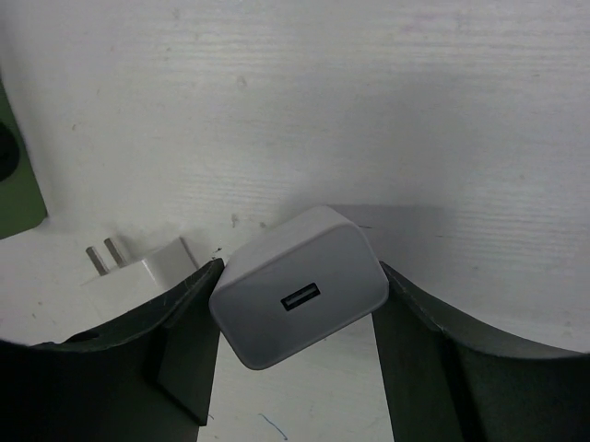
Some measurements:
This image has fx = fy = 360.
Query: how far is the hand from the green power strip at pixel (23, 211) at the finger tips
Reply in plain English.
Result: Around 6.7 inches to the green power strip at pixel (23, 211).
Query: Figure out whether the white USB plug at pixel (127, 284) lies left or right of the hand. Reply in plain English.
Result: Left, I think.
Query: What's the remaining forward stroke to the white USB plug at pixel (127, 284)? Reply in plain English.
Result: 0.4 inches along the approach axis.
